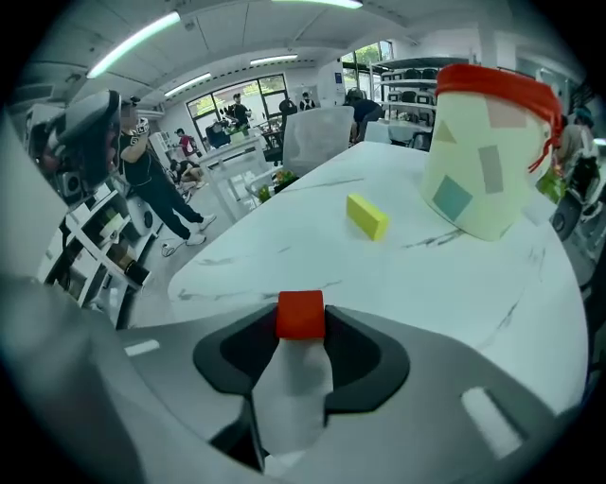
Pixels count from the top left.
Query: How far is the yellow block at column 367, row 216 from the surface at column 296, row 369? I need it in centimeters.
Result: 16.2
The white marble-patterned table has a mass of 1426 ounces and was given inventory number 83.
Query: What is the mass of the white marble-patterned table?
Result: 1426 ounces
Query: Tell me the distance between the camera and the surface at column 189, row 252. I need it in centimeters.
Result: 141.6
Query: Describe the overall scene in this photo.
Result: A gripper is working over a white, marble-patterned table in a busy indoor workspace, seen through a wide fisheye lens. A pale container with coloured patches and a red band stands on the table. Several people, shelves and windows are visible in the background.
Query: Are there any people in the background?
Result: Yes, several people are in the room behind the table.
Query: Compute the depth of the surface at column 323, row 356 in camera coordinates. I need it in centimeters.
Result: 9.2
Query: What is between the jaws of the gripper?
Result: The gripper is holding a small red or orange block.
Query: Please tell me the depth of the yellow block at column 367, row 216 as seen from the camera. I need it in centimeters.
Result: 15.1
